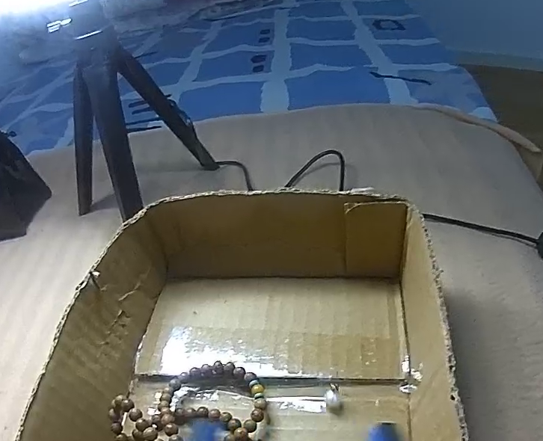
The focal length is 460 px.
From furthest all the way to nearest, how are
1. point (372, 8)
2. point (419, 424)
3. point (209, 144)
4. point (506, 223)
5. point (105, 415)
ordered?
point (372, 8) → point (209, 144) → point (506, 223) → point (105, 415) → point (419, 424)

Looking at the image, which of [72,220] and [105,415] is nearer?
[105,415]

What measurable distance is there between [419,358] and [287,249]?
4.19 inches

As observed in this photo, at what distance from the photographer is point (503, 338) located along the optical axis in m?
0.24

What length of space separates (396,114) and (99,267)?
0.35 m

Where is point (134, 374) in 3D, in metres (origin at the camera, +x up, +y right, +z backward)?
(-0.087, -0.080, -0.247)

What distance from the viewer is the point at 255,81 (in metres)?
0.63

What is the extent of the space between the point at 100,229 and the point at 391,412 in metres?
0.28

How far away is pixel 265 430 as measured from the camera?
21.3 cm

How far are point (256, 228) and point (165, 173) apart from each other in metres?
0.19

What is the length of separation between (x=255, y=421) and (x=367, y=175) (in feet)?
0.79

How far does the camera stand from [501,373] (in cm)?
22.6

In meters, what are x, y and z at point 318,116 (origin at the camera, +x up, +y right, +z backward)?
(0.111, 0.048, -0.481)

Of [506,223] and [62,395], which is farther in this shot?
[506,223]

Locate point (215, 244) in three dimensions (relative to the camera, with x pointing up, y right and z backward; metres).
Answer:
(-0.014, -0.035, -0.288)

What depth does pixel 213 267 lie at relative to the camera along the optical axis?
0.30 metres

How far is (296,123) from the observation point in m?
0.47

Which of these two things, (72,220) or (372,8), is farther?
(372,8)

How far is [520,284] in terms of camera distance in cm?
27.6

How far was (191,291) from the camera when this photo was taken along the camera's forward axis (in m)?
0.29

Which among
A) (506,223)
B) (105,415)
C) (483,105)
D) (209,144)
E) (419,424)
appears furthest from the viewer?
(483,105)

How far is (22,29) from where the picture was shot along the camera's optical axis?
0.97 metres

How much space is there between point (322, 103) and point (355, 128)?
3.55 inches
